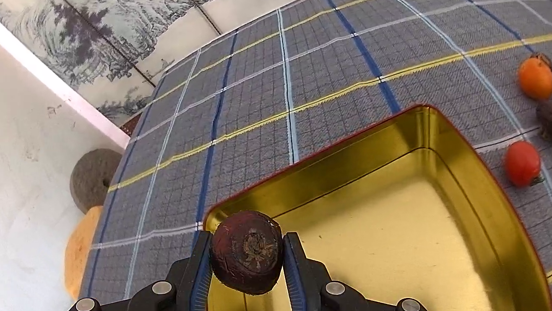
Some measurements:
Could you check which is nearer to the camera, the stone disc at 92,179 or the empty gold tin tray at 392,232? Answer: Of the stone disc at 92,179 and the empty gold tin tray at 392,232, the camera is closer to the empty gold tin tray.
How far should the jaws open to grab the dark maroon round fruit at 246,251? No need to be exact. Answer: The real-world width of the dark maroon round fruit at 246,251 is close to 3cm.
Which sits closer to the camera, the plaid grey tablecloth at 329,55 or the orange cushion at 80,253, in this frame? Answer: Between the plaid grey tablecloth at 329,55 and the orange cushion at 80,253, the one more in the foreground is the plaid grey tablecloth.
